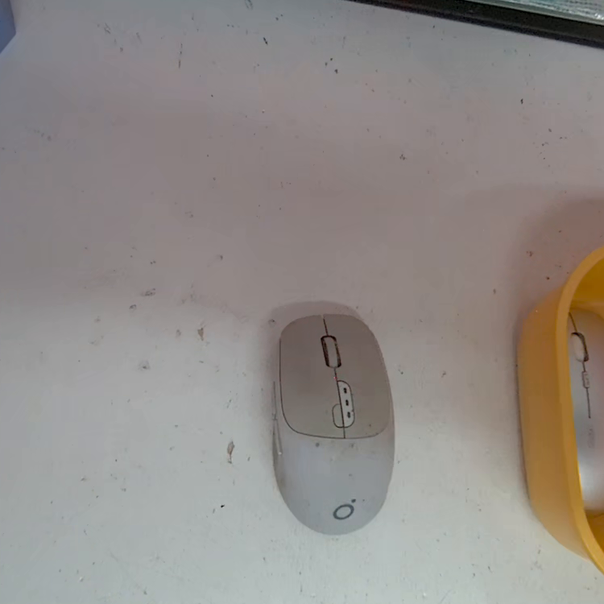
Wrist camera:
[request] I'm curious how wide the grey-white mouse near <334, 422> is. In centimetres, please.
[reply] Around 6.0 cm
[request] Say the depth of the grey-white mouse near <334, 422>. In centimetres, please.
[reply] Around 26.6 cm
